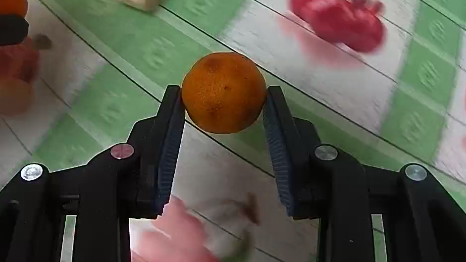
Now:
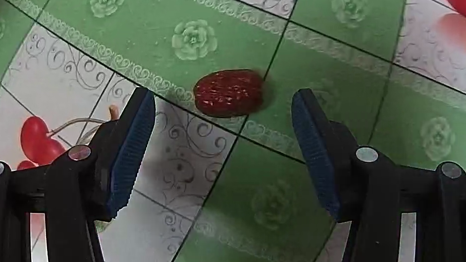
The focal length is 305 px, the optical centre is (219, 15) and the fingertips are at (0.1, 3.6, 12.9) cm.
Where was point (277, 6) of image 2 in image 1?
[370, 124]
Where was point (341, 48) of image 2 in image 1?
[404, 155]
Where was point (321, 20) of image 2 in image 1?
[394, 136]
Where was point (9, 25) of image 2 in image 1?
[133, 103]
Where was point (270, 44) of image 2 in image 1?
[364, 151]
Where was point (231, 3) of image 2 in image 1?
[341, 119]
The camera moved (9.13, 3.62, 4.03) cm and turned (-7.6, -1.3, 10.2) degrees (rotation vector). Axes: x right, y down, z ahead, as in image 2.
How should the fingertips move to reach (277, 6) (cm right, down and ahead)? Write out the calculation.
Match in image 1: (370, 124)
Lens distortion: too large to triangulate
Estimated depth ≈ 15.2 cm
Right of the camera = (x - centre x) * depth / focal length = (277 - 219) * 15.2 / 305 = 2.9 cm
Down from the camera = (y - centre y) * depth / focal length = (6 - 15) * 15.2 / 305 = -0.4 cm
Offset = (right, down, depth) - fingertips = (2.9, -0.4, 15.2) - (0.1, 3.6, 12.9) = (2.8, -4.0, 2.3) cm
Between the fingers? no
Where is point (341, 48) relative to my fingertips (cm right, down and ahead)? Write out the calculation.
Match in image 1: (404, 155)
Lens distortion: too large to triangulate
Estimated depth ≈ 14.0 cm
Right of the camera ≈ 5.9 cm
Down from the camera ≈ 1.6 cm
Offset = (right, down, depth) - fingertips = (5.9, 1.6, 14.0) - (0.1, 3.6, 12.9) = (5.8, -2.0, 1.1) cm
Between the fingers? no
